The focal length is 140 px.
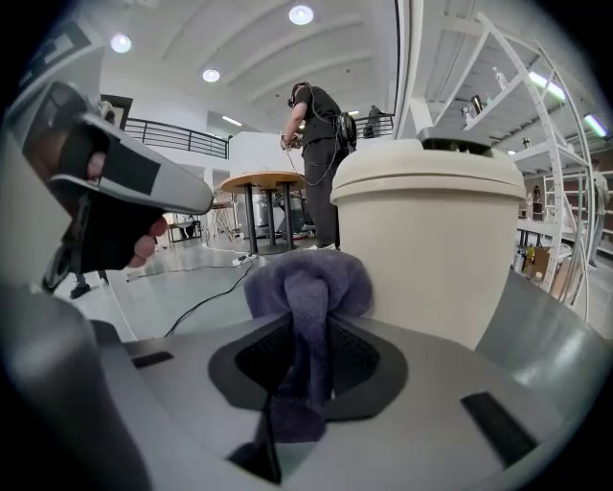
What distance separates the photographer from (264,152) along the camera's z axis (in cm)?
384.0

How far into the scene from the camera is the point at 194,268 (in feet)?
3.440

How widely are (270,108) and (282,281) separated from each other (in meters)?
7.619

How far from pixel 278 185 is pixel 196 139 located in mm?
4870

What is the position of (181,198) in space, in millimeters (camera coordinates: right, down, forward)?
(-80, -27, 72)

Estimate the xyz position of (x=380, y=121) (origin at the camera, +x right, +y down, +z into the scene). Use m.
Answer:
(2.411, -3.940, 3.679)

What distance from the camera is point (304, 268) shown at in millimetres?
106

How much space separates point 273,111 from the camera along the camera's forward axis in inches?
200.12

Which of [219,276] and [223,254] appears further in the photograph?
[223,254]

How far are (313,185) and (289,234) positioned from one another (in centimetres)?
63.3

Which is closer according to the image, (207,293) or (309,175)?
(207,293)

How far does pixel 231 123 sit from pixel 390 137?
6.459 metres

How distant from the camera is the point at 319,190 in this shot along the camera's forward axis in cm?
107.6

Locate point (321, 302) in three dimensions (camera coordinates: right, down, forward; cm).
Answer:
(1.0, 4.3, 9.6)

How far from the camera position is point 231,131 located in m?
5.171

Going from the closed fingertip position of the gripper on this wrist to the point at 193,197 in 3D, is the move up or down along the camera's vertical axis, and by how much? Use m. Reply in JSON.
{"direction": "up", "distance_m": 0.082}

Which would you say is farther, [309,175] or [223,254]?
[223,254]

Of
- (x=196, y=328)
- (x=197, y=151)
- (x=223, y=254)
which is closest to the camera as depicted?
(x=196, y=328)

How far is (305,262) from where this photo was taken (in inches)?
4.18

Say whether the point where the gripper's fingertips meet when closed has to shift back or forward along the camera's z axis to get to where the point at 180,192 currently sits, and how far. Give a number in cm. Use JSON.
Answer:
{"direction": "back", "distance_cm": 3.6}

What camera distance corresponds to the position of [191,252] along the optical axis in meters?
1.732

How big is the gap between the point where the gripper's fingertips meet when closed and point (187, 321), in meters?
0.624

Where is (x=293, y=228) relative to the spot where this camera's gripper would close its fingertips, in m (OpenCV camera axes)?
(-0.206, -0.233, 2.061)

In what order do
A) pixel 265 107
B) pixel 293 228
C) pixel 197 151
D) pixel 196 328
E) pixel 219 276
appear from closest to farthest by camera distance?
pixel 196 328
pixel 219 276
pixel 293 228
pixel 197 151
pixel 265 107

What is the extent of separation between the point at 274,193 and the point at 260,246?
0.770 meters

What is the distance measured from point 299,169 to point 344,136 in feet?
9.391

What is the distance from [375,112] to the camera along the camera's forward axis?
3.715m
